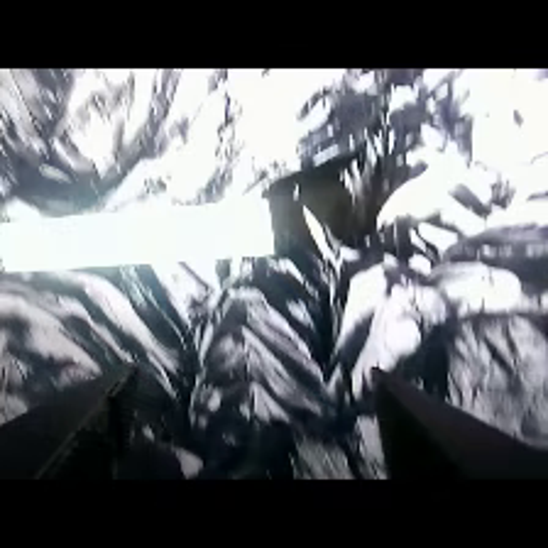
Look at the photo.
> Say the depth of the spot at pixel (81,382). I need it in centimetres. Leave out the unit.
38.3
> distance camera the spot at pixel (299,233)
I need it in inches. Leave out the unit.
12.3
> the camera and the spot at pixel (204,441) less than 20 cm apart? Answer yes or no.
No.
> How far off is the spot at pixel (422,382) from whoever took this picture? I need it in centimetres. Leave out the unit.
32.6
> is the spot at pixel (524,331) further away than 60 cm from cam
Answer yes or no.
No.
